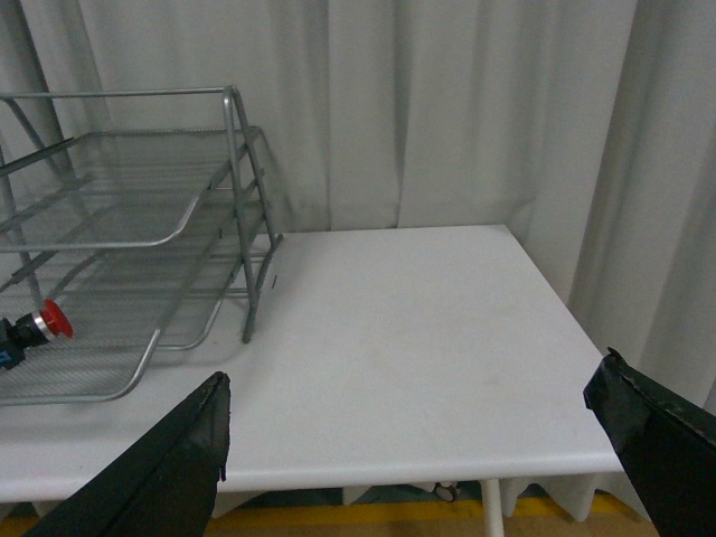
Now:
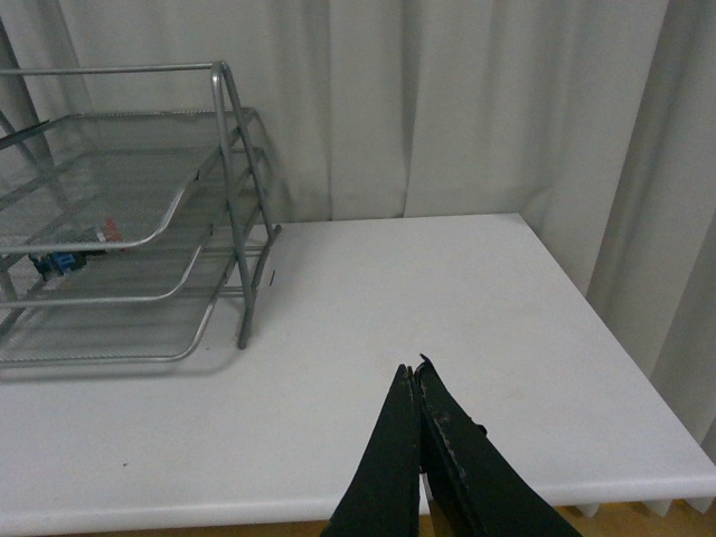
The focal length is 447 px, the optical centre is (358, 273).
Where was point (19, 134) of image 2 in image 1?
[47, 150]
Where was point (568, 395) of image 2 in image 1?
[540, 383]
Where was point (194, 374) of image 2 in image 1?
[202, 364]
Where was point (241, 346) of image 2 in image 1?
[245, 340]
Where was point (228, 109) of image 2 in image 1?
[237, 127]
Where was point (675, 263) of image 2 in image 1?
[650, 270]
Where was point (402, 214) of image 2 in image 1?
[395, 225]
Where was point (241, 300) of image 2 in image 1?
[245, 300]
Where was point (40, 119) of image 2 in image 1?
[65, 136]
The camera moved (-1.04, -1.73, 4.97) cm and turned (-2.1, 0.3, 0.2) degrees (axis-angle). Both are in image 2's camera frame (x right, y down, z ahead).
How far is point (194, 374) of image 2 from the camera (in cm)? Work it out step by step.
In image 1: (202, 364)
Lens distortion: small
Without the rotation = (202, 364) rotated by (2.1, -0.3, -0.2) degrees = (201, 348)
Shift in y = 348 - 374 = -26 px
Pixels from centre = 348 - 273 = 75 px
Depth = (focal length · move down - pixels from centre · move ahead) / shift = (447 · (-1.73) - 75 · 4.97) / (-26) = (-773.31 - 372.75) / (-26) = -1146.06 / (-26) = 44.1 cm
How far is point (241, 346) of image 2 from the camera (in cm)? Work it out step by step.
In image 1: (245, 340)
Lens distortion: small
Without the rotation = (245, 340) rotated by (2.1, -0.3, -0.2) degrees = (243, 324)
Shift in y = 324 - 346 = -22 px
Pixels from centre = 324 - 273 = 51 px
Depth = (focal length · move down - pixels from centre · move ahead) / shift = (447 · (-1.73) - 51 · 4.97) / (-22) = (-773.31 - 253.47) / (-22) = -1026.78 / (-22) = 46.7 cm
